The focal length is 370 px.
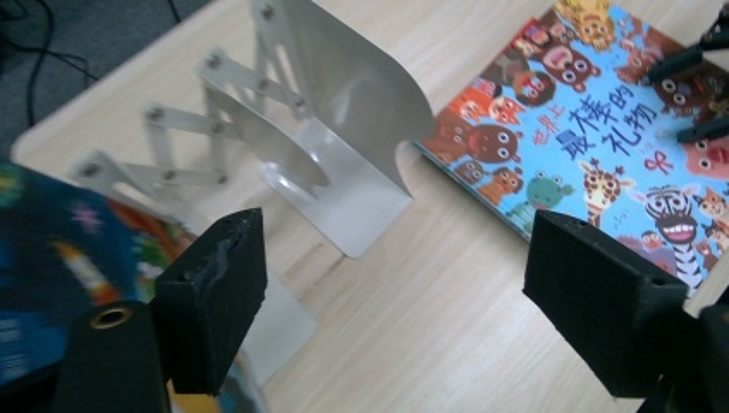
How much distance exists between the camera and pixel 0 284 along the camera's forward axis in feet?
0.474

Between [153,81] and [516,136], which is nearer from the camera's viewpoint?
[516,136]

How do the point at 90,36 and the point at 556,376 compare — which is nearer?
the point at 556,376

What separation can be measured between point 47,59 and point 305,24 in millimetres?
1439

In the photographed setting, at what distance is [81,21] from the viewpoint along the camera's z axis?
1.259m

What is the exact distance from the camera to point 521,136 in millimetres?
347

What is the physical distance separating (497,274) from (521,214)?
0.198ft

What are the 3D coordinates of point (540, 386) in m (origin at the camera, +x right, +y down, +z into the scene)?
(0.149, 0.151, 0.312)

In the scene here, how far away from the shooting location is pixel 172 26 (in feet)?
4.116

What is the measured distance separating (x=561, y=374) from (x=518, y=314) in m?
0.058

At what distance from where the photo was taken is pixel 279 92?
320mm

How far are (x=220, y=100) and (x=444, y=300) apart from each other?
0.804 ft

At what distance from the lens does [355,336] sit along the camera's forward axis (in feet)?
1.080

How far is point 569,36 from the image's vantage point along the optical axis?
0.381 meters

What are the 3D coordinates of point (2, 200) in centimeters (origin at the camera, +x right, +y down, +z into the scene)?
(-16.0, -0.3, 16.4)

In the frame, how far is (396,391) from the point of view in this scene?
315 millimetres

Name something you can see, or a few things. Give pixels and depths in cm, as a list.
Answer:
- dark blue book [43, 250]: 17.1 cm
- metal expanding book rack [336, 147]: 38.3 cm
- colourful animal picture book [594, 121]: 34.9 cm

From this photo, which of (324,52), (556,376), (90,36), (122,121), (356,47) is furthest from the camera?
(90,36)
